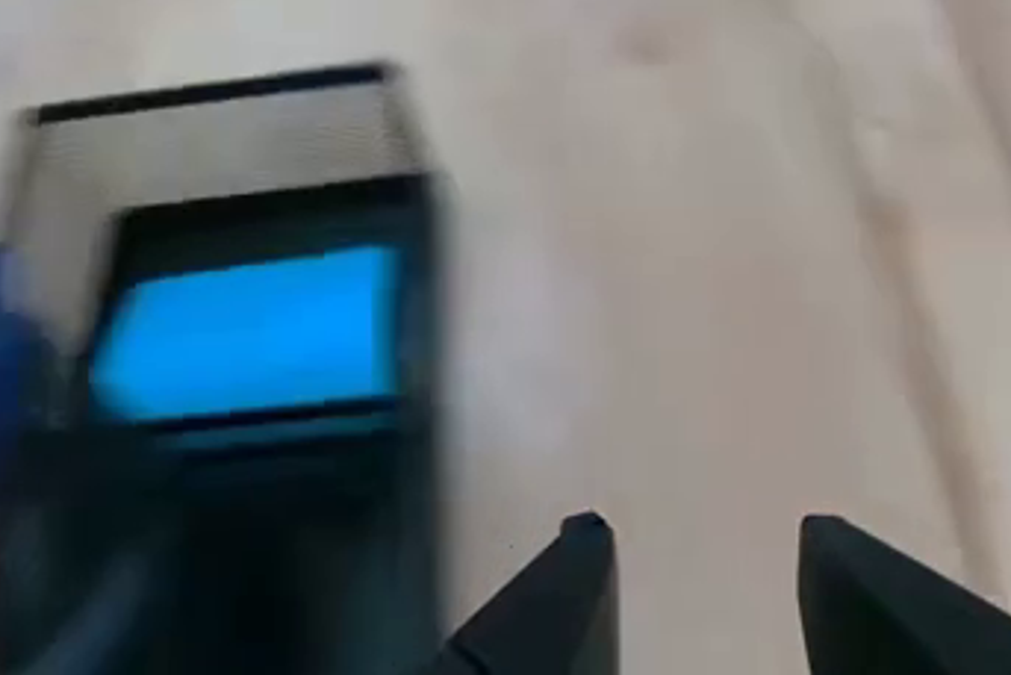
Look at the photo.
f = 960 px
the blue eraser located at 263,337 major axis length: 8.6 cm
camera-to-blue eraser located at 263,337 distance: 27.5 cm
